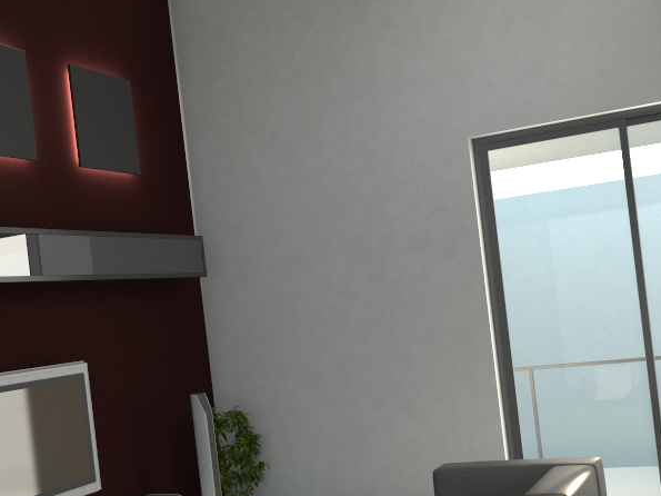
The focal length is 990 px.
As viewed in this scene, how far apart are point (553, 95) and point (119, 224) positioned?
10.0 feet

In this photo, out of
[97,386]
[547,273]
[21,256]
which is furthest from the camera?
[547,273]

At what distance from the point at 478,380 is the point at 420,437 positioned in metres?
0.60

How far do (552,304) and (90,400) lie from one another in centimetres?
312

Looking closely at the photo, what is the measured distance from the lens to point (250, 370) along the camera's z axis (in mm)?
7514

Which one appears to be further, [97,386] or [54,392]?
[97,386]

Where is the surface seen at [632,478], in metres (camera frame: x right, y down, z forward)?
(2.00, 1.52, 6.49)

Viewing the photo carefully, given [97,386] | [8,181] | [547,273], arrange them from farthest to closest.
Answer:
[547,273]
[97,386]
[8,181]

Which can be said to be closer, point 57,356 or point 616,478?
point 57,356

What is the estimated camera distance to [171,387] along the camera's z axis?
7.12 m

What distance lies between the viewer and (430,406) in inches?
273

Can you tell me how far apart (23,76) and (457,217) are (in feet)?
9.83

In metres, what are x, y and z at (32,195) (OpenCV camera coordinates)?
(-1.83, -0.32, 6.03)

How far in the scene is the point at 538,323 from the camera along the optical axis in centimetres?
676

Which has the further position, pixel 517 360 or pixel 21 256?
pixel 517 360

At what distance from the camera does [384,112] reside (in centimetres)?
711

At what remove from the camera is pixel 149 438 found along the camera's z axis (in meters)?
6.78

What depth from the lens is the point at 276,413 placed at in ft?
24.4

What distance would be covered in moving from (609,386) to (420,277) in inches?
57.9

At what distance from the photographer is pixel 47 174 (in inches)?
243

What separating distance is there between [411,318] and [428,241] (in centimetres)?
56

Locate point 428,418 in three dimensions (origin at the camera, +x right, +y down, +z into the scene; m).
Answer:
(0.69, 1.21, 6.95)

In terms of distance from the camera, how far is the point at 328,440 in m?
7.25
